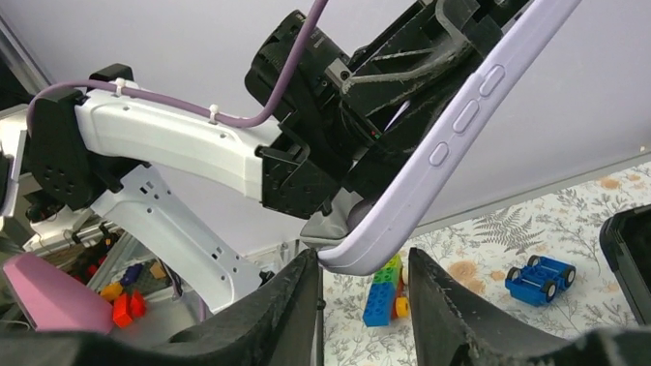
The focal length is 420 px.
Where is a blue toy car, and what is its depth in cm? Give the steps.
Position in the image: (545, 278)
Opposite edges: (509, 270), (565, 289)
Span in the image = sqrt((565 - 509)^2 + (289 - 270)^2) = 59 px
Real span ≈ 7.4 cm
Depth = focal length * real span / span in the image = 420 * 7.4 / 59 = 52.7 cm
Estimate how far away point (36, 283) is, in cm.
70.9
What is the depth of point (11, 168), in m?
0.61
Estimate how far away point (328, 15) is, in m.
0.65
